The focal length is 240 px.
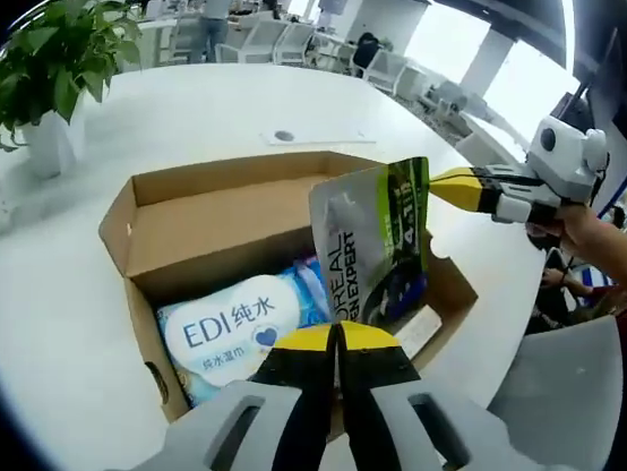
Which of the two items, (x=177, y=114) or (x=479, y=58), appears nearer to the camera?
(x=177, y=114)

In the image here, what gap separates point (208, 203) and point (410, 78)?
4.612 m

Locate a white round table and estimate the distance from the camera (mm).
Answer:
(185, 104), 446 mm

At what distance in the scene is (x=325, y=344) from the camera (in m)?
0.088

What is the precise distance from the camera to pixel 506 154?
4.995ft

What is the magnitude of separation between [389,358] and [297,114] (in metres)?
0.578

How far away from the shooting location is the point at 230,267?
0.626 feet

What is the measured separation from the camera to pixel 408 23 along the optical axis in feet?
12.137

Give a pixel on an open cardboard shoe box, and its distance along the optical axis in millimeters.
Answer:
(218, 223), 214 millimeters

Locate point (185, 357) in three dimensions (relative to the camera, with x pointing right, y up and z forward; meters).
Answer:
(-0.095, -0.090, 0.142)

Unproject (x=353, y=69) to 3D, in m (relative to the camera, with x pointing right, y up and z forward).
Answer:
(0.496, 2.174, 2.601)

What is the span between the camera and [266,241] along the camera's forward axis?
0.646ft

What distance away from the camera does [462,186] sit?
0.174 meters

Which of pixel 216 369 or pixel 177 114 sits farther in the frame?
pixel 177 114

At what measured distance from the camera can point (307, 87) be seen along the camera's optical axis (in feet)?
2.287

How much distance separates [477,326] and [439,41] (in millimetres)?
5929

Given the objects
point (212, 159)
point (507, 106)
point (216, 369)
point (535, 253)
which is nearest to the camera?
point (216, 369)

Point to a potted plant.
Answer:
(49,70)

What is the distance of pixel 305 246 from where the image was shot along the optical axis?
0.230m

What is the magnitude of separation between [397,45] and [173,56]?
16.301ft
